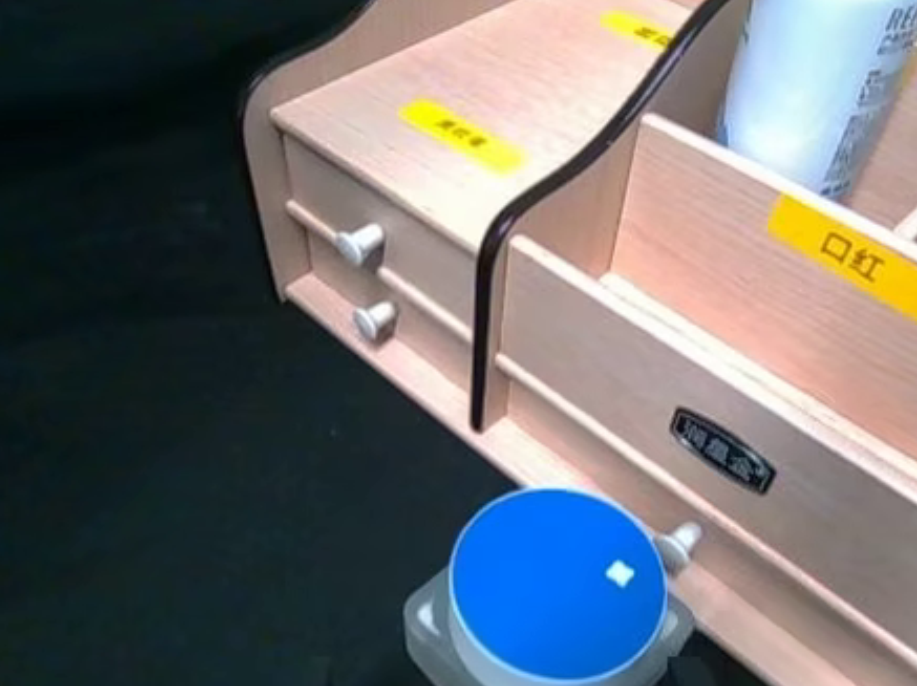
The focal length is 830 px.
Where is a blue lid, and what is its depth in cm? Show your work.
Pixel: (557, 573)
Opposite edges: (452, 585), (664, 585)
Span in the image = 664 - 452 = 212 px
Real span ≈ 5.2 cm
Depth = focal length · real span / span in the image = 830 · 5.2 / 212 = 20.4 cm
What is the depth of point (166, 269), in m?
0.352
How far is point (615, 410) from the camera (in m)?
0.236
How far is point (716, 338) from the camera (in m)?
0.268
